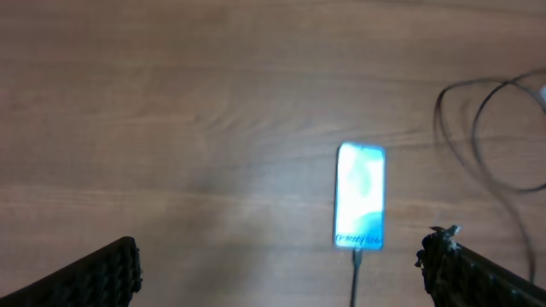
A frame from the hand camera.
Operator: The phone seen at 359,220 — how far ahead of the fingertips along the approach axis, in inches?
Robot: Roughly 10.3 inches.
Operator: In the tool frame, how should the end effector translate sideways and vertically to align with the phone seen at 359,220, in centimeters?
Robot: 13.0 centimeters right, 20.3 centimeters down.
